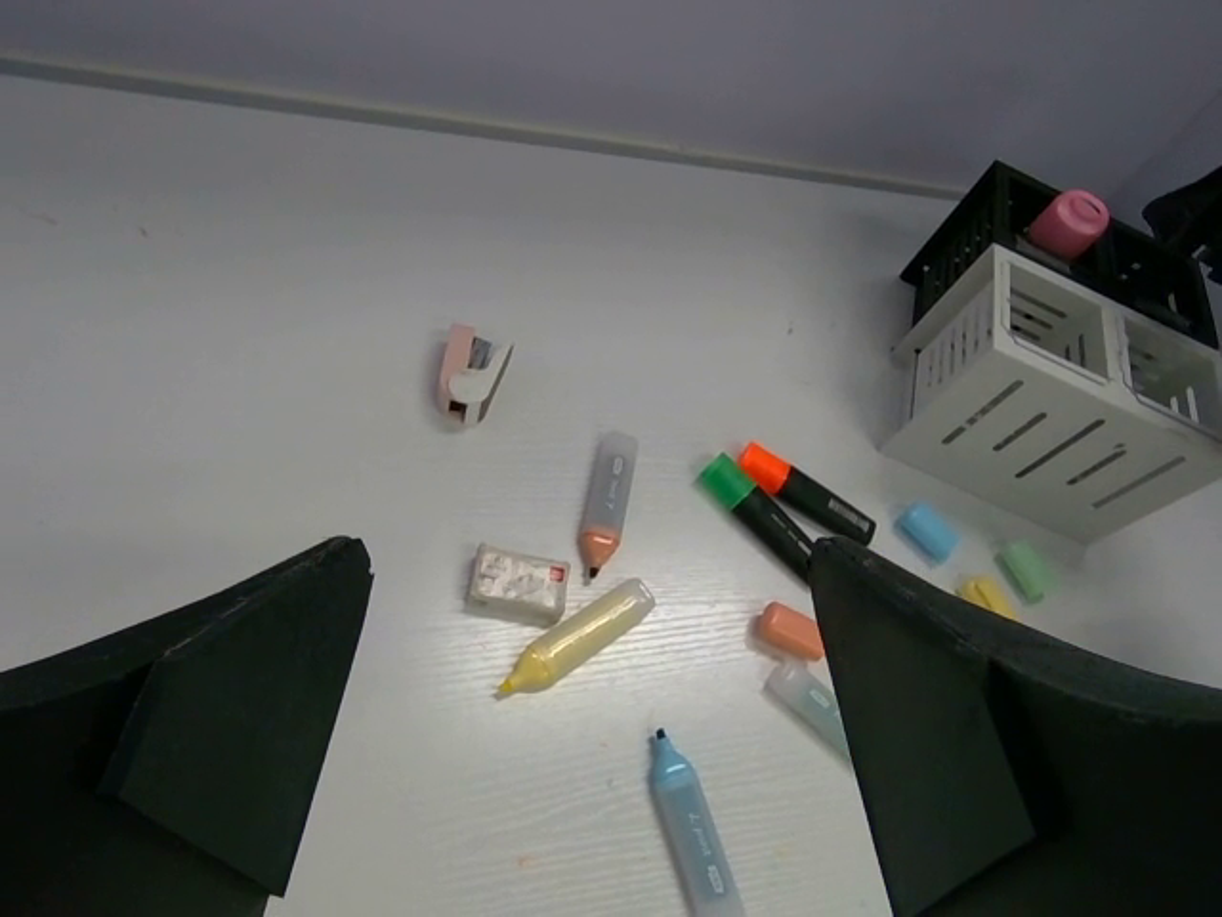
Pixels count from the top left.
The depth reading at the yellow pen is 40.6 cm.
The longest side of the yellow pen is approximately 10.3 cm.
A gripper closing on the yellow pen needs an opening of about 2.5 cm.
